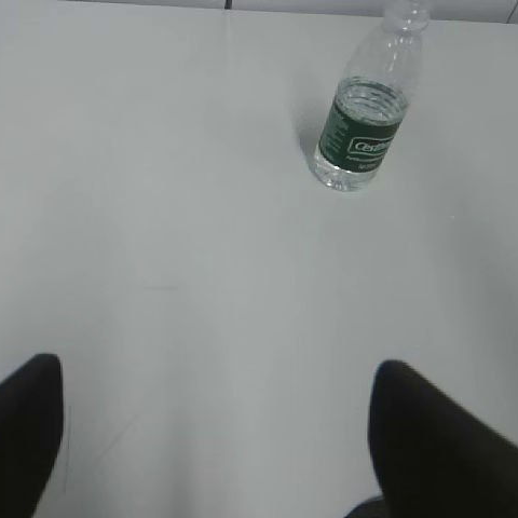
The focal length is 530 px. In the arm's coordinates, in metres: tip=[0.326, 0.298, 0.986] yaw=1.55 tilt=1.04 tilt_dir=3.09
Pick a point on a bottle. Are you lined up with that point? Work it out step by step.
Bottle: at (377, 86)
Where the gripper would land if it went straight down: below the picture
Offset right in the picture ~ 0.131 m
Offset up in the picture ~ 0.304 m
Picture right, in the arm's axes = (cos(yaw), sin(yaw)) = (cos(1.55), sin(1.55)) = (0.021, 1.000)
Picture up, in the arm's axes = (-sin(yaw), cos(yaw)) = (-1.000, 0.021)
Move = offset right * picture right + offset up * picture up = 0.131 * (0.021, 1.000) + 0.304 * (-1.000, 0.021) = (-0.301, 0.137) m
Target = tip + move = (0.326, 0.298) + (-0.301, 0.137) = (0.025, 0.435) m
Distance to move = sqrt((-0.301)**2 + 0.137**2) = 0.331 m
Lined up (within 0.02 m)? 0.331 >= 0.02, so no
